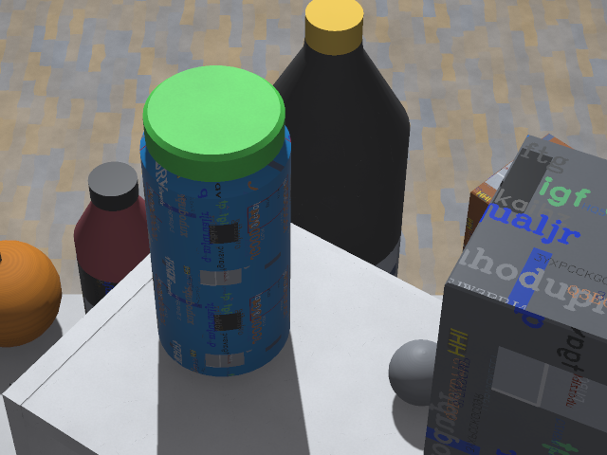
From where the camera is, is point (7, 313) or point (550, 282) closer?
point (550, 282)

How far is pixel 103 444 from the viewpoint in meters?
0.632

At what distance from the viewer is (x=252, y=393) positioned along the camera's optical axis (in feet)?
2.138

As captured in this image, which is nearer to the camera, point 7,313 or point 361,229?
point 361,229

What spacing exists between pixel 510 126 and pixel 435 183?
0.535 feet

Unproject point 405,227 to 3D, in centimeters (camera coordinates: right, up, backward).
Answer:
(13.6, 0.1, -191.4)

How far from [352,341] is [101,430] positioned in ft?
0.406

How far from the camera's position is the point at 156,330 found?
677mm

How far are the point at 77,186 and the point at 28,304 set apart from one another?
103.3cm

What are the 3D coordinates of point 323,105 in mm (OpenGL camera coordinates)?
(11, 64, -751)

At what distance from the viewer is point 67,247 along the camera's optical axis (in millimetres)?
1882

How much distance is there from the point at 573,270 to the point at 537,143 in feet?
0.183

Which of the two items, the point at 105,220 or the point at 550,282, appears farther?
the point at 105,220

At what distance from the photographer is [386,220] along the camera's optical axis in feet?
2.646

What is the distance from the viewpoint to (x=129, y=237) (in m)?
0.882

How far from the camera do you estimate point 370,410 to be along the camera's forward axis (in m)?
0.646

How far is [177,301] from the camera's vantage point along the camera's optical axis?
0.621m
